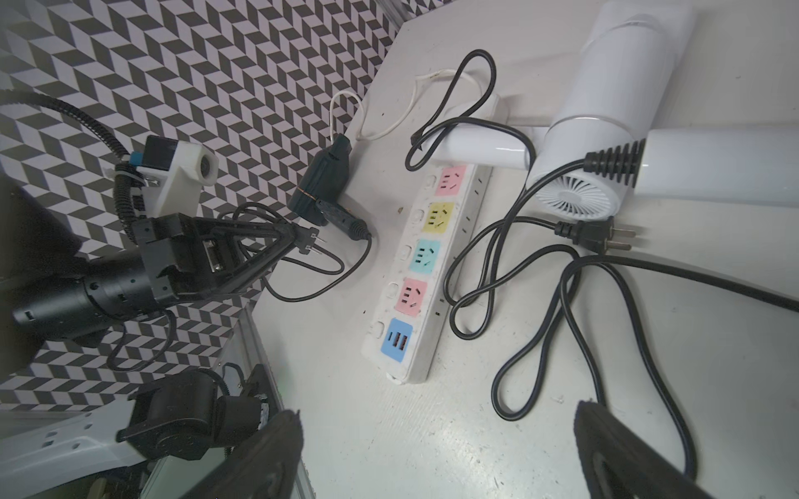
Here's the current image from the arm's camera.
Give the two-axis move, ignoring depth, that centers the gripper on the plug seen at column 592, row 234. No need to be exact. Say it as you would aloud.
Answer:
one hundred twenty-five millimetres right and eleven millimetres up
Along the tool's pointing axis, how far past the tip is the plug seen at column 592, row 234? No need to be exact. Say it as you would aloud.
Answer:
one hundred twenty-nine millimetres
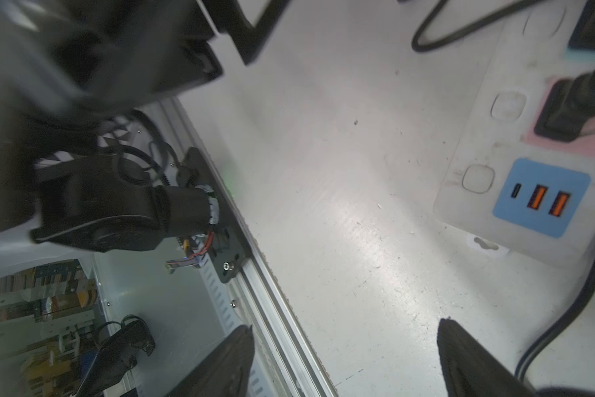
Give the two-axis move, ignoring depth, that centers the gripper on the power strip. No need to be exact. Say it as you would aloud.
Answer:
one hundred eighteen millimetres right and twenty-two millimetres up
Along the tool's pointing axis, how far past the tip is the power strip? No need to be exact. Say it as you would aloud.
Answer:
forty-two millimetres
